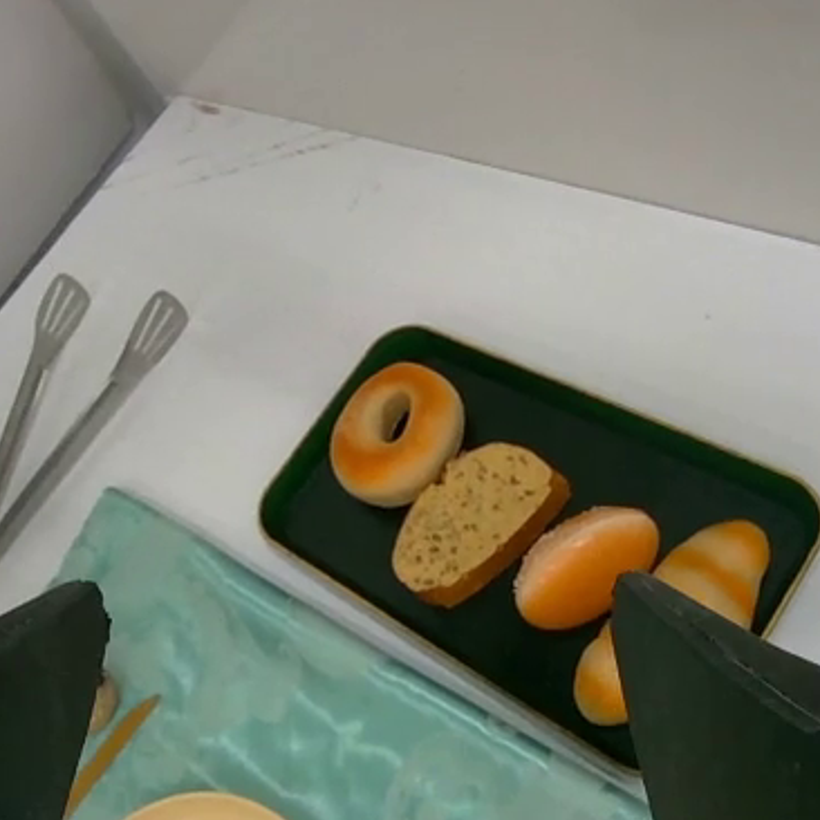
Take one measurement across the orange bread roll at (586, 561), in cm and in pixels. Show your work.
Physical span ≈ 8.3 cm
Edges: (527, 621), (638, 510)
Span in the image = sqrt((638 - 527)^2 + (621 - 510)^2) = 157 px
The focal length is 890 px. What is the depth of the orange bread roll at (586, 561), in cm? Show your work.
Depth = focal length * physical span / span in the image = 890 * 8.3 / 157 = 47.1 cm
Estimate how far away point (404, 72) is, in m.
0.641
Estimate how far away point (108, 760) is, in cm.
56.5
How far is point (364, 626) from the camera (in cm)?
54.2
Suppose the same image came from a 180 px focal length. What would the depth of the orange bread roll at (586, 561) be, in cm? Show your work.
Depth = focal length * physical span / span in the image = 180 * 8.3 / 157 = 9.5 cm
